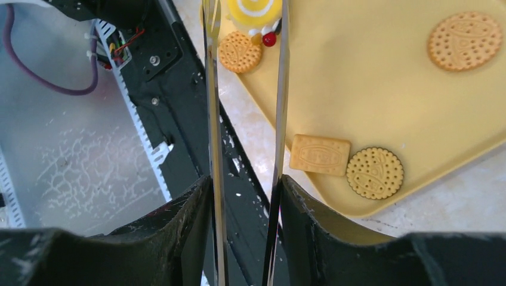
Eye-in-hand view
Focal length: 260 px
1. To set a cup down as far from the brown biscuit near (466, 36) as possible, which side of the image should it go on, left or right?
Left.
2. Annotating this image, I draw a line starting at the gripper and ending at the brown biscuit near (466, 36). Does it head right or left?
Right.
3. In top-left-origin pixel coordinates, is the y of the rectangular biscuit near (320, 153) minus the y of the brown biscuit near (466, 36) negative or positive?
Positive.
